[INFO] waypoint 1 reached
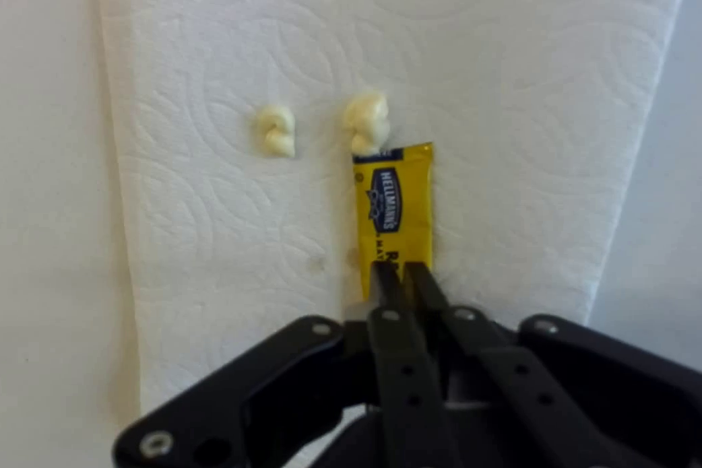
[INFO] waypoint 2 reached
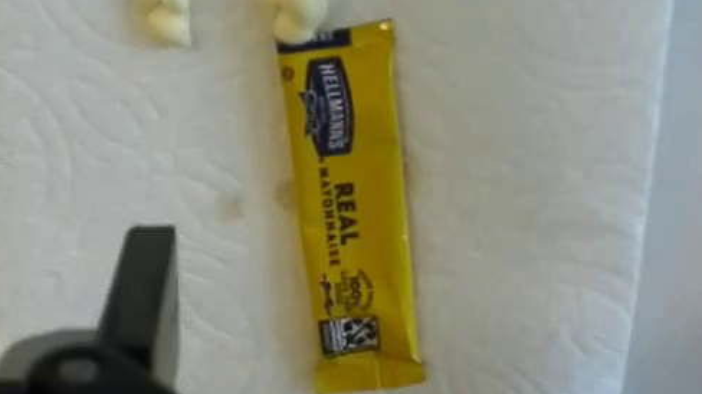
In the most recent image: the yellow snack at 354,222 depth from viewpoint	27.1 cm
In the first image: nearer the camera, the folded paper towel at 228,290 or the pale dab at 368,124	The pale dab
